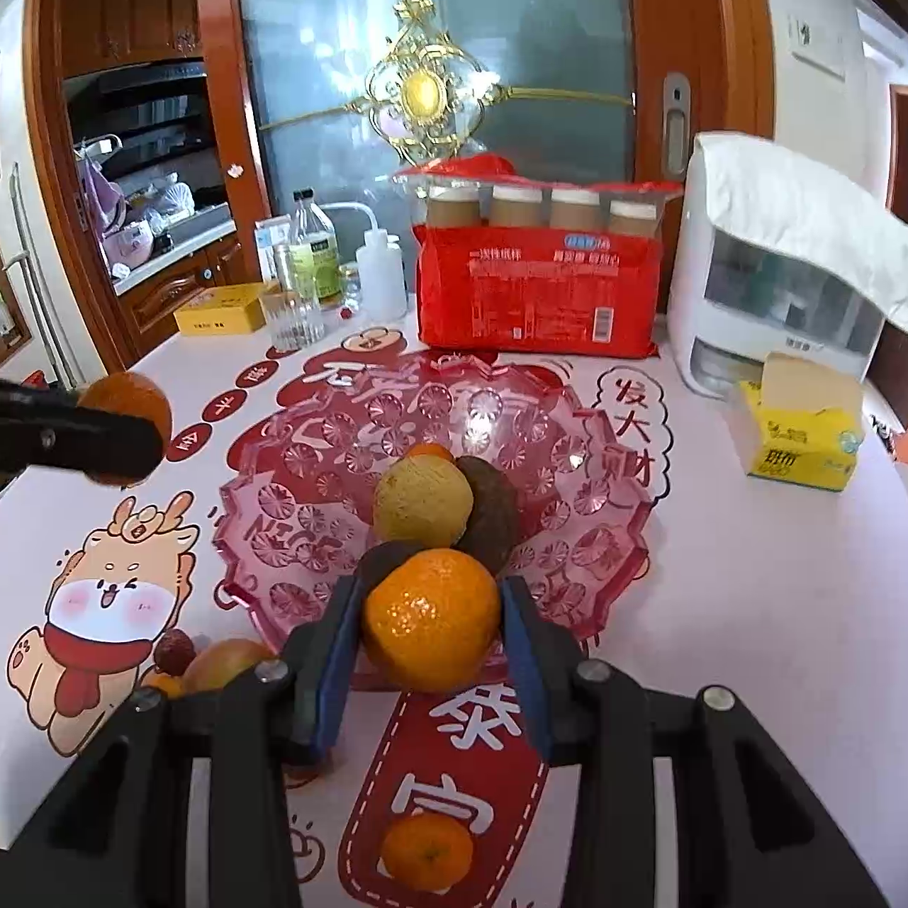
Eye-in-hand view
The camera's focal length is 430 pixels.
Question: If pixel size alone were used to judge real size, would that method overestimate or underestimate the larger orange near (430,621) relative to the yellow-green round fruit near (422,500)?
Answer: overestimate

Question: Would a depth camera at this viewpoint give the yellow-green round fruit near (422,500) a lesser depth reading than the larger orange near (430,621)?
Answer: no

